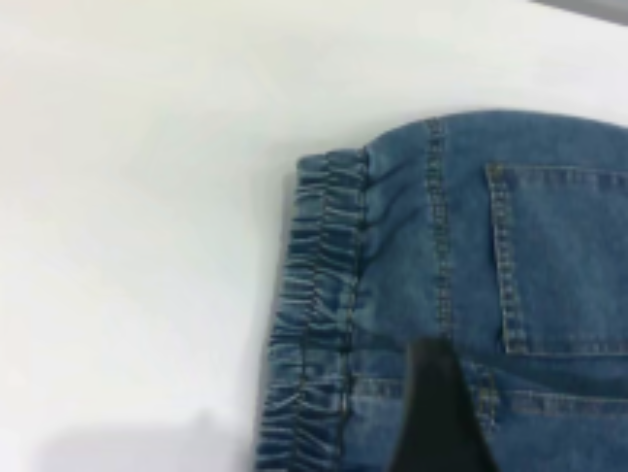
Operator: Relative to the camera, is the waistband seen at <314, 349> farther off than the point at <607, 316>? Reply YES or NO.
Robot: NO
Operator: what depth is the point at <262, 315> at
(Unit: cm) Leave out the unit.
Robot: 36.8
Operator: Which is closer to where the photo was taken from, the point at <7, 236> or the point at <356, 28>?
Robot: point at <7, 236>
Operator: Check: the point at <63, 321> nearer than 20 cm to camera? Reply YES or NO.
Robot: NO
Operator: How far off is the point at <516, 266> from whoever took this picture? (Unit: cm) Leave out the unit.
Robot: 40.0
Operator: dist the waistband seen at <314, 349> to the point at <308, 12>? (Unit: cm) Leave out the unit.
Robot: 23.4
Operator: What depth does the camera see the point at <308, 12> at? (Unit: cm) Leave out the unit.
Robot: 45.4
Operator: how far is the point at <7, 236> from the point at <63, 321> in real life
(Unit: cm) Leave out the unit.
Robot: 5.6
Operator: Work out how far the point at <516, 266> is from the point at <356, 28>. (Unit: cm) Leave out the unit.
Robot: 19.3
